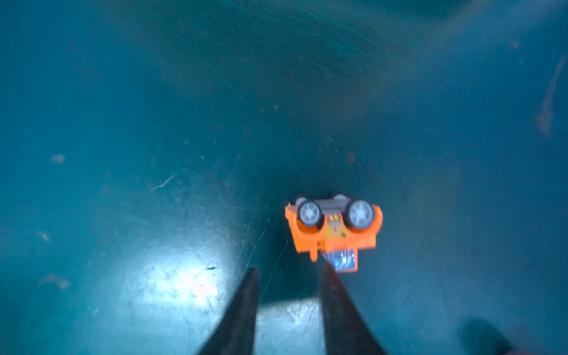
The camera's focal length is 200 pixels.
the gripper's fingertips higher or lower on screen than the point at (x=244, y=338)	Higher
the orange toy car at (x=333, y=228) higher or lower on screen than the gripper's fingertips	Higher
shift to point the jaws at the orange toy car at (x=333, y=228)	Right by 21 mm and up by 27 mm
